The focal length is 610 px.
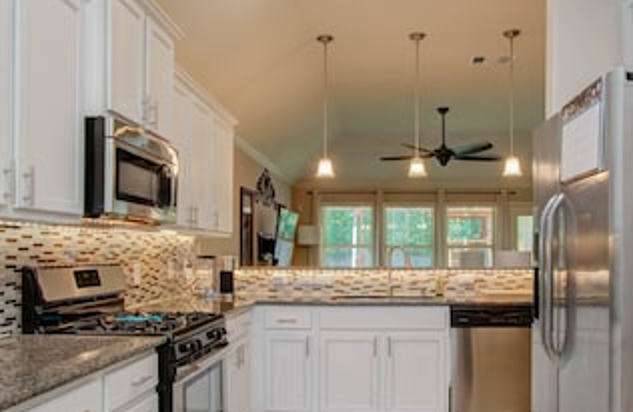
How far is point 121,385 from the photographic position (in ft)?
6.72

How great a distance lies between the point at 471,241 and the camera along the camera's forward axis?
9570 mm

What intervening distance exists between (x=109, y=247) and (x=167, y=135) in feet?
2.23

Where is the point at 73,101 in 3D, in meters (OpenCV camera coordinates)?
(-0.93, -0.40, 2.39)

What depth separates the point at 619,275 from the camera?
5.70ft

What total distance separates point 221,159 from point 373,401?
2.06 metres

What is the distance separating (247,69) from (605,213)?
3.77 metres

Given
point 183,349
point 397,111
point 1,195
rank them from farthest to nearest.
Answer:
point 397,111, point 183,349, point 1,195

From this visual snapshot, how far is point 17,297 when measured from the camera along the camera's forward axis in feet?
8.18

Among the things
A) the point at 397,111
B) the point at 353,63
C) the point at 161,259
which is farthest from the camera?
the point at 397,111

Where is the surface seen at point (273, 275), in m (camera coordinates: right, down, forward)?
(-0.36, 0.59, 5.05)

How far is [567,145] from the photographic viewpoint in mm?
2162

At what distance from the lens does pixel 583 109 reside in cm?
200

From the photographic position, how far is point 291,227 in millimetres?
8618

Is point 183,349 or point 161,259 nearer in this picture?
point 183,349

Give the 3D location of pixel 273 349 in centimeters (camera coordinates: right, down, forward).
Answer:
(-31, 104, 432)

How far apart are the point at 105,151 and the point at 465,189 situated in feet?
25.6

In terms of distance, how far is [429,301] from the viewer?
4.28 meters

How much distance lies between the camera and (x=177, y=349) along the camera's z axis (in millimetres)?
2458

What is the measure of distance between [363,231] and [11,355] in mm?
7998

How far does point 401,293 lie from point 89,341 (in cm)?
307

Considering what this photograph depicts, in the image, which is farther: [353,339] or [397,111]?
[397,111]

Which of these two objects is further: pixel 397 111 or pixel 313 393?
pixel 397 111
